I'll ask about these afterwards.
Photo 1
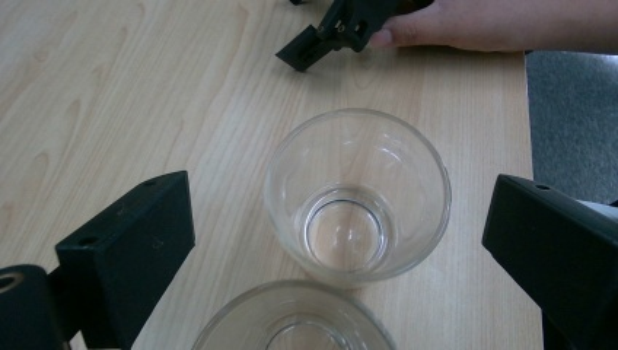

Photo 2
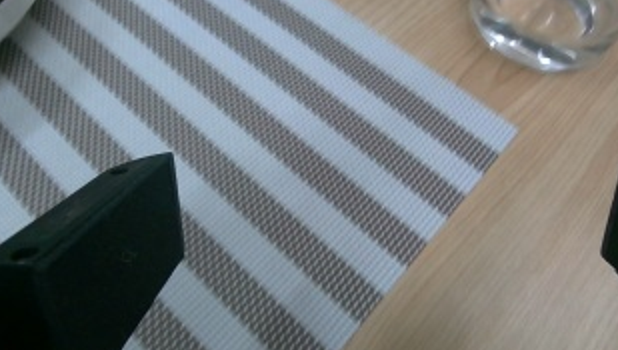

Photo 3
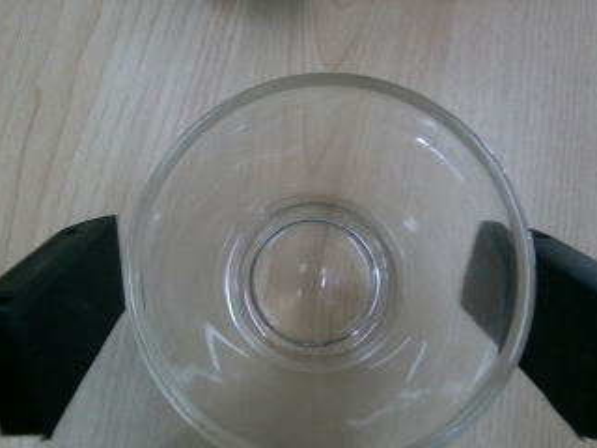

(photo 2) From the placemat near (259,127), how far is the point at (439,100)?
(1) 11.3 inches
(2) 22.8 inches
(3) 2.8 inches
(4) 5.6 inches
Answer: (3)
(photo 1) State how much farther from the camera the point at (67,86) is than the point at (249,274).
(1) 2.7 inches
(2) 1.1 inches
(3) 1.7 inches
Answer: (1)
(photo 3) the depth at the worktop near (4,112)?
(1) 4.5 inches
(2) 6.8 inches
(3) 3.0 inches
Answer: (2)
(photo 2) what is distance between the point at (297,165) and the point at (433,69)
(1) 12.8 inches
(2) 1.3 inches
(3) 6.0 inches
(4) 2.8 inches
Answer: (4)
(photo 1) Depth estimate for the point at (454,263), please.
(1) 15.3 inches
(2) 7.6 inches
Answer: (2)
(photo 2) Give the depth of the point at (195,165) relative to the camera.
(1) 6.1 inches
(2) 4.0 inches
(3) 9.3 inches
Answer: (1)
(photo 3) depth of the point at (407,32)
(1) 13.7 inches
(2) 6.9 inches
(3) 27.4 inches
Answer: (2)
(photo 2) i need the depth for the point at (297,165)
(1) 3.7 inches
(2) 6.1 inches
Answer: (2)
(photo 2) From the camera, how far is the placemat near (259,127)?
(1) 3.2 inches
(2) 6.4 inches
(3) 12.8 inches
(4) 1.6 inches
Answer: (2)
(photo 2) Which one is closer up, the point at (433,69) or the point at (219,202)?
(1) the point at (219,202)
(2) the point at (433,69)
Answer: (1)
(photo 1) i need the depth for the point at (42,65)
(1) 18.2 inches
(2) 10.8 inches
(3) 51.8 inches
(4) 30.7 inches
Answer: (2)
